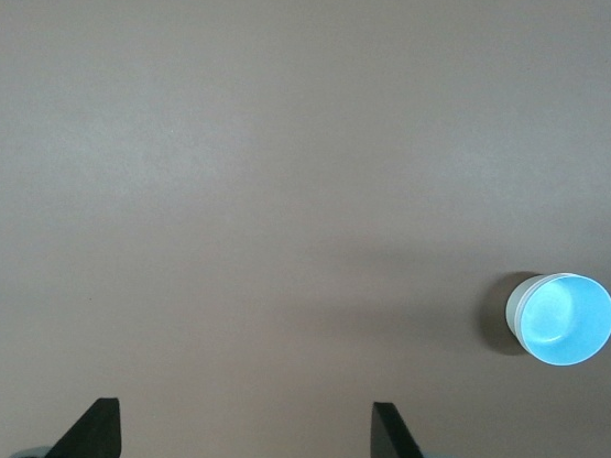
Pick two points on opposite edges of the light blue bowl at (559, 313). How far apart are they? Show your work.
Actual size ~ 11.8 cm
Edge pixels: (560, 274), (560, 364)
Size in pixels = 364 - 274 = 90 px
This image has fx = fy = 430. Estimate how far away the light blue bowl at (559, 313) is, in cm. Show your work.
Depth = focal length * actual size / size in pixels = 430 * 11.8 / 90 = 56.4 cm
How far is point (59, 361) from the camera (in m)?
0.608
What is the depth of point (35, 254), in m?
0.584
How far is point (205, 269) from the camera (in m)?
0.587
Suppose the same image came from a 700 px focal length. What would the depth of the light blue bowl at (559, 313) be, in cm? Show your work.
Depth = focal length * actual size / size in pixels = 700 * 11.8 / 90 = 91.8 cm
